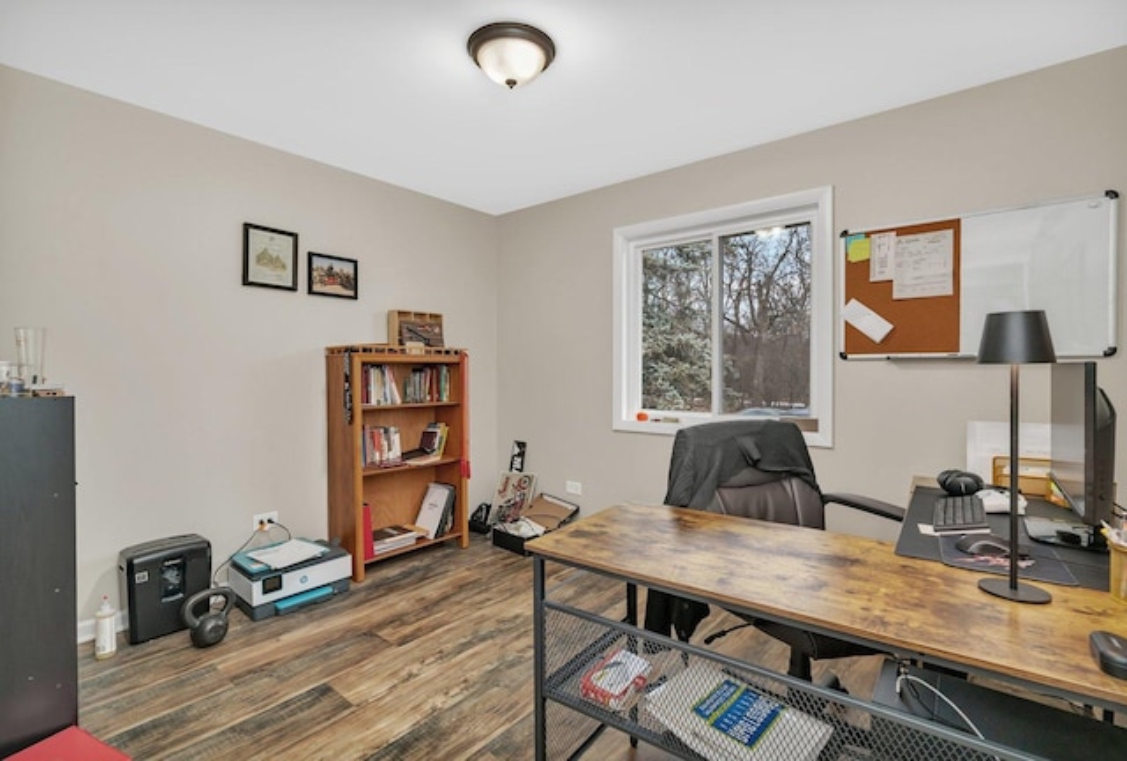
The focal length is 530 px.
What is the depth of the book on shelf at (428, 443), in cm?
374.0
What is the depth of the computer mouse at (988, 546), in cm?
140.3
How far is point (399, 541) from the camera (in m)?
3.45
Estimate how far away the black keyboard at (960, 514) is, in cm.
173.1
